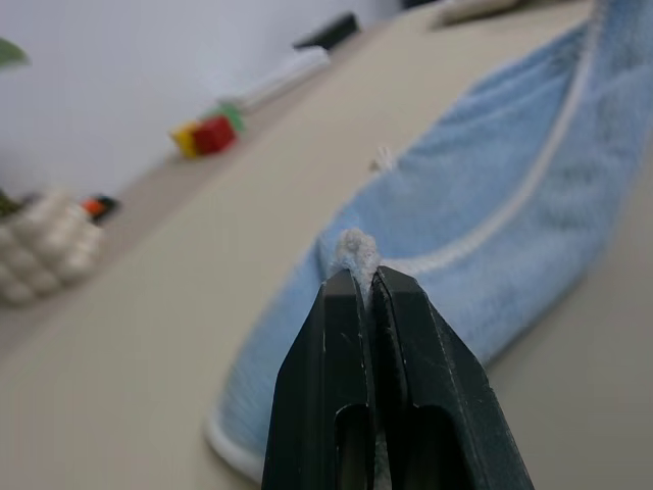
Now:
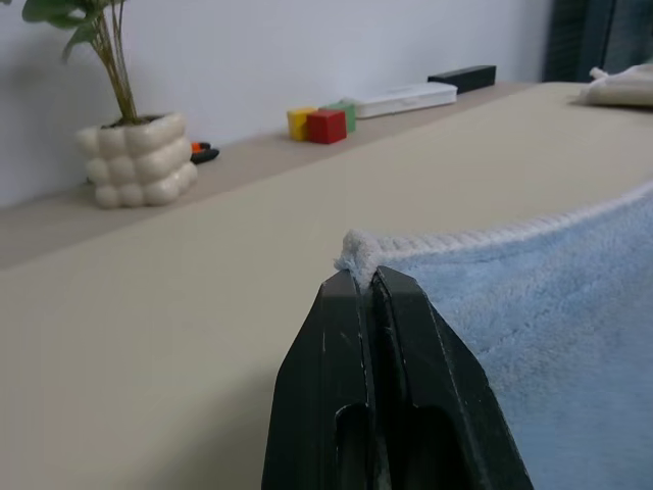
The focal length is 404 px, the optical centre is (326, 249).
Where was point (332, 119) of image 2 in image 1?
[216, 128]
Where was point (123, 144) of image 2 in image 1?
[13, 239]
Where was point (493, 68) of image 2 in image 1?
[350, 14]
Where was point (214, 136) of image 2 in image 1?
[107, 184]
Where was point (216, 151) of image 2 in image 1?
[116, 201]
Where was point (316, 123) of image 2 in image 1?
[203, 137]
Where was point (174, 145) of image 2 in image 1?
[67, 216]
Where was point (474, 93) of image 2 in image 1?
[343, 46]
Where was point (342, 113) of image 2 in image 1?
[223, 118]
